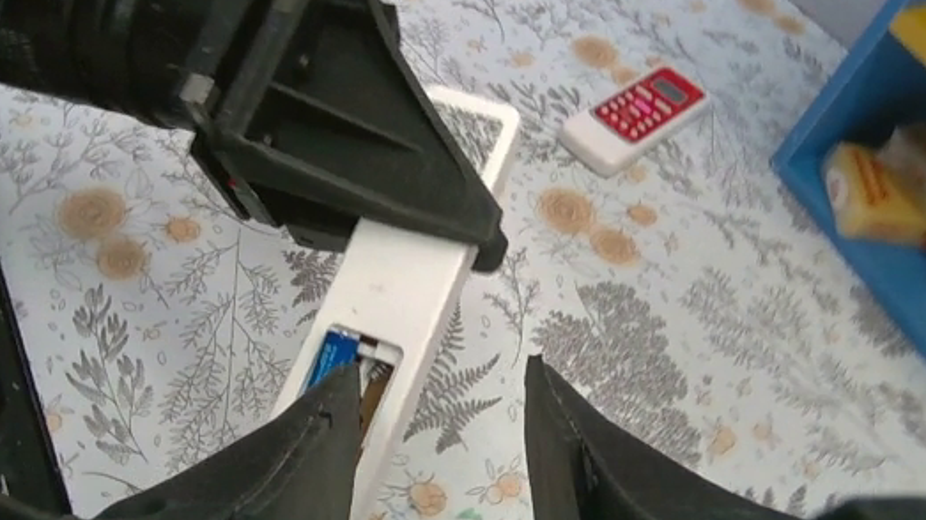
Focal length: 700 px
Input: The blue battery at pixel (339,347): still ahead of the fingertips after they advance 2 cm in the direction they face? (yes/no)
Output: yes
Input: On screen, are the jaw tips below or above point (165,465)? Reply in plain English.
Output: In the image, the jaw tips are above point (165,465).
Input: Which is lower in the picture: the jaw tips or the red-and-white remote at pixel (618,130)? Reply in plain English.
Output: The jaw tips are lower in the picture.
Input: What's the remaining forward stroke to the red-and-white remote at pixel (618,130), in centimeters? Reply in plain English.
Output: Moving straight along its axis, the tool tip reaches the level of the red-and-white remote at pixel (618,130) after 33.2 cm.
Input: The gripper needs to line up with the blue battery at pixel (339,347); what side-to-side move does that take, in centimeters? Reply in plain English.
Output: To line the gripper up with the blue battery at pixel (339,347), it needs to move 3.0 cm left.
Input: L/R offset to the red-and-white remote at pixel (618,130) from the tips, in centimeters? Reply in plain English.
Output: The lateral offset of the red-and-white remote at pixel (618,130) from the gripper fingertips is 12.3 cm right.
